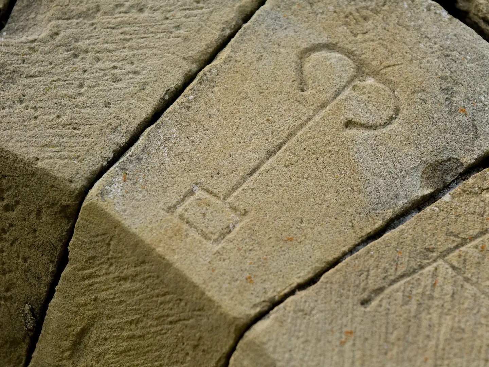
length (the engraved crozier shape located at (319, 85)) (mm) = 128
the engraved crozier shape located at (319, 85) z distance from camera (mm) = 423
